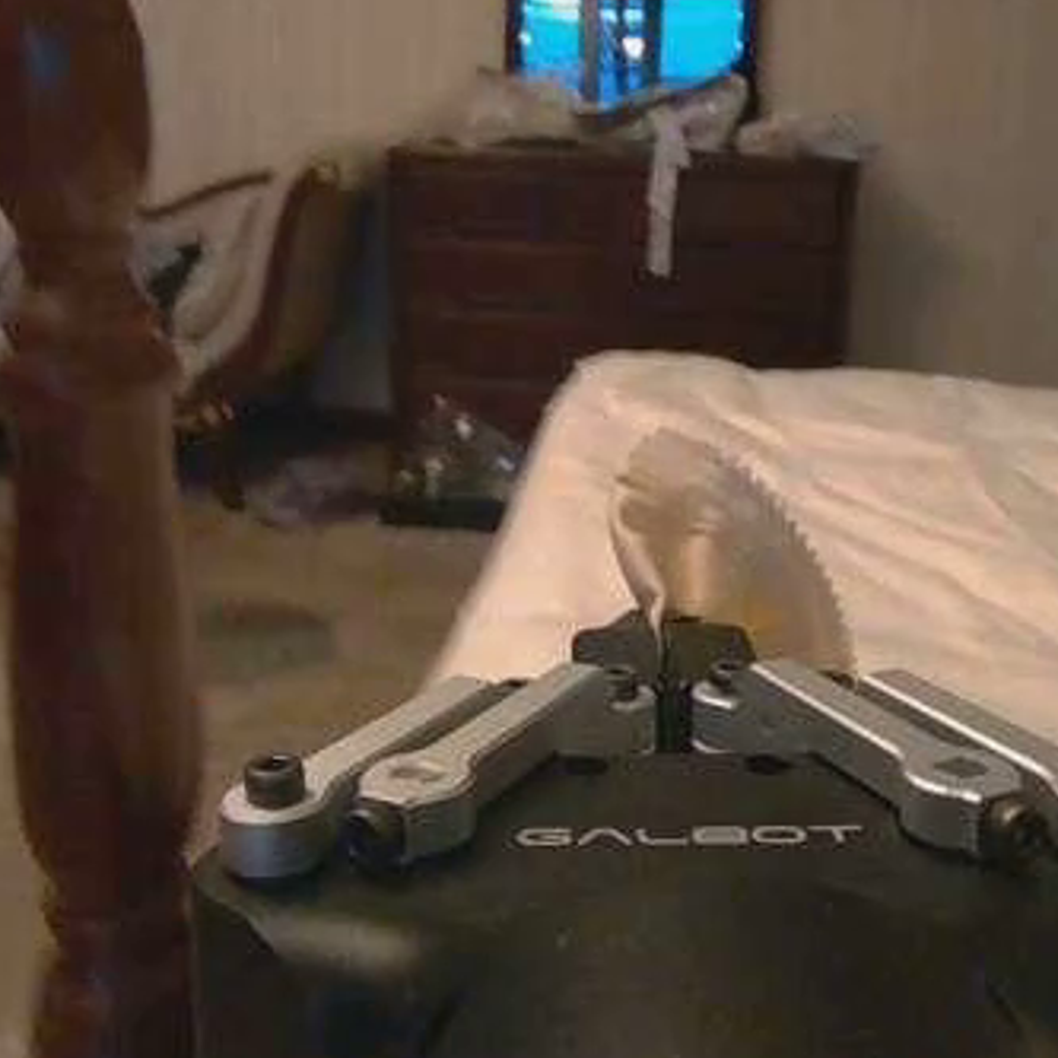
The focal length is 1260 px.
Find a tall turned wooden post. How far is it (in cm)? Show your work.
Position in the image: (87, 376)
Endpoints: (9, 345), (161, 334)
Apparent size = sqrt((161 - 9)^2 + (345 - 334)^2) = 152 px
Real size: about 7.0 cm
Depth = focal length * real size / apparent size = 1260 * 7.0 / 152 = 58.0 cm
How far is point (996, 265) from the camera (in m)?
3.628
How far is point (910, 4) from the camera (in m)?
3.510
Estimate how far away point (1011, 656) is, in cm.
78.0
